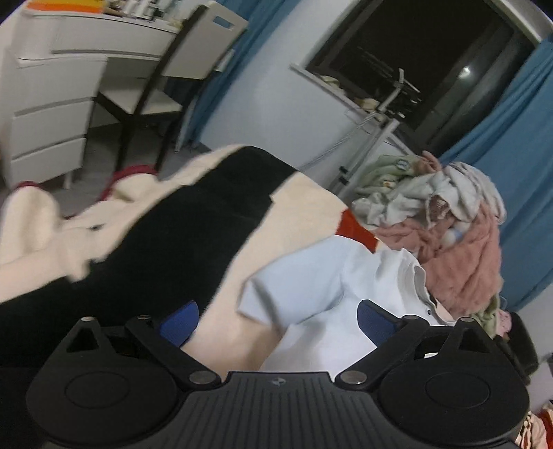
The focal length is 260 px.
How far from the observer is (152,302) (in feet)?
0.541

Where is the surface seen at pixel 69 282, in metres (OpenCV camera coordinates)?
(-0.139, 0.026, 0.128)

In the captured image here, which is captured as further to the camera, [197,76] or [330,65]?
[330,65]

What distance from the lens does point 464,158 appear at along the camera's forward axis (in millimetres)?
1138

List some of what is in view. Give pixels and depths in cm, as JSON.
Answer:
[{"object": "blanket", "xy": [194, 235], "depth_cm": 22.1}, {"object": "chair", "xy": [166, 76], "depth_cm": 77.2}]

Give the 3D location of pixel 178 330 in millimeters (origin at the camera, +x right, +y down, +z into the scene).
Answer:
(-48, 41, 111)

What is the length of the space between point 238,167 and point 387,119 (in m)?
1.022

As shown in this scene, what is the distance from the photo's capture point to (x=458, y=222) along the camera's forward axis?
93.2 centimetres

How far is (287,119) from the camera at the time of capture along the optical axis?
1433 mm

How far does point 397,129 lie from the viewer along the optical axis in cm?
132.9

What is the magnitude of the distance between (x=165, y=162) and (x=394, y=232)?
1.319 metres

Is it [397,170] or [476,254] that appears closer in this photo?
[476,254]

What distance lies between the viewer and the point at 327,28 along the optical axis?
1124mm

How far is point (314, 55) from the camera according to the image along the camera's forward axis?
125.1cm

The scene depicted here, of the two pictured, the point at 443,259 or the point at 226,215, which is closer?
the point at 226,215

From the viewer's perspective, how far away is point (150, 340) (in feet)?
0.253

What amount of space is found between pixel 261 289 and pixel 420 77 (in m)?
1.687

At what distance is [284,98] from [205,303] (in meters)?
1.508
